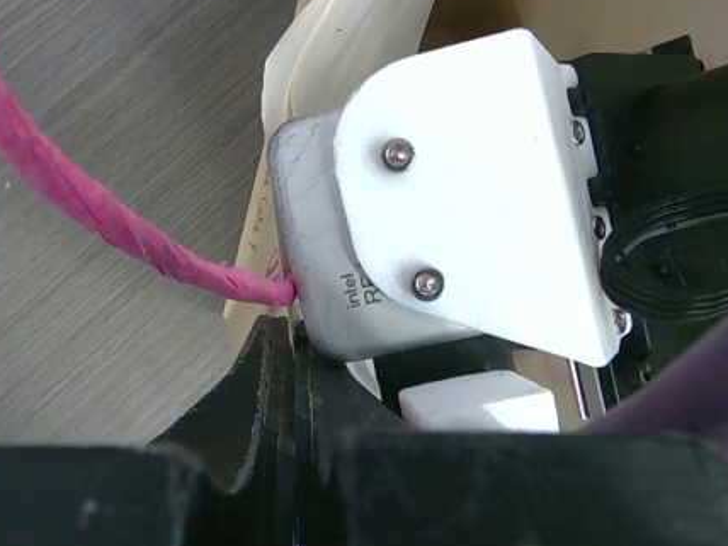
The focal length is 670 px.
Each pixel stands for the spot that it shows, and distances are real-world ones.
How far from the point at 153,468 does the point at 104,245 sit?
1.116 feet

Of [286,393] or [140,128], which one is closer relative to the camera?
[286,393]

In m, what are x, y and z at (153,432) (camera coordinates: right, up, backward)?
(-0.122, -0.092, -0.380)

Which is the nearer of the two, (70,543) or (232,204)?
(70,543)

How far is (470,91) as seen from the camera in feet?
0.340

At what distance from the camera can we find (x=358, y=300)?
0.113 meters

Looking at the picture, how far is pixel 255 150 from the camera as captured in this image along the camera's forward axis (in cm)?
36.2

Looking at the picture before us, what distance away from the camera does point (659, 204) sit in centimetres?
14.7

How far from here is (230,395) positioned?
96mm

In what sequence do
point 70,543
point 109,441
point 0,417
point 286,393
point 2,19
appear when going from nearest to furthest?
point 70,543
point 286,393
point 2,19
point 0,417
point 109,441

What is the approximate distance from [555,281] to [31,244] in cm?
30.6

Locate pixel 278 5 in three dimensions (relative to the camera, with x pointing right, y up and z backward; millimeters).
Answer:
(-46, 143, -348)

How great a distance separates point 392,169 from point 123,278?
0.937 feet

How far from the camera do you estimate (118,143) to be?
0.338 meters

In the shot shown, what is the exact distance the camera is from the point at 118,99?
333 millimetres

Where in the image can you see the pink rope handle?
(17,126)

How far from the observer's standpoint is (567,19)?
308mm

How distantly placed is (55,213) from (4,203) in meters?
0.025
